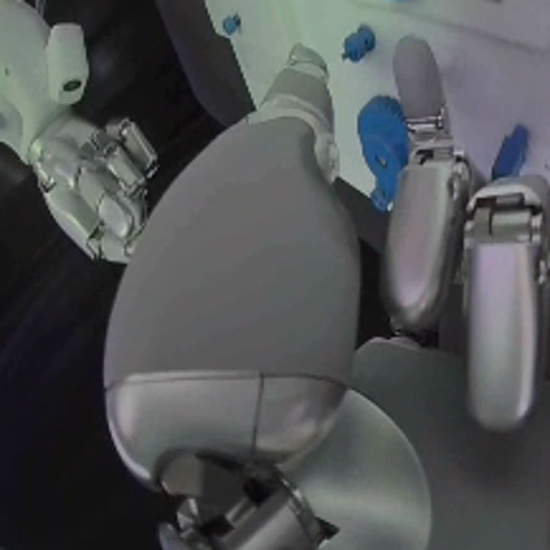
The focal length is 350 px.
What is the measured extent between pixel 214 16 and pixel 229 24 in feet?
0.196

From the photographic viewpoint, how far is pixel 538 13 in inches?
3.15

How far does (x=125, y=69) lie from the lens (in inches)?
35.62

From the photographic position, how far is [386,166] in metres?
0.208

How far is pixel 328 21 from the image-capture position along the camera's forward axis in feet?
0.617

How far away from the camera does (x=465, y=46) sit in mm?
121

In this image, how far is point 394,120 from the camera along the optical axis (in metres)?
0.184

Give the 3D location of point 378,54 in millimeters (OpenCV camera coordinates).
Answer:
(57, -100, 173)

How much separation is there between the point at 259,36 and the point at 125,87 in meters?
0.852

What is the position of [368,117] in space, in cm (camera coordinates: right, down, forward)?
(5.7, -7.8, 20.0)

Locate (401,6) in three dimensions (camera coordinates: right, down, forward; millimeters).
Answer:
(56, -100, 132)

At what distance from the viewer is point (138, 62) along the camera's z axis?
0.911 m

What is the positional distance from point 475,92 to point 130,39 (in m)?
0.996

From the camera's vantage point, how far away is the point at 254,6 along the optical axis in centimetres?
23.1

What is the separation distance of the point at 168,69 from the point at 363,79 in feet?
3.077

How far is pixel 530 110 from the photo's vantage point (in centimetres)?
11.4

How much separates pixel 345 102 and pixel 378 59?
57mm
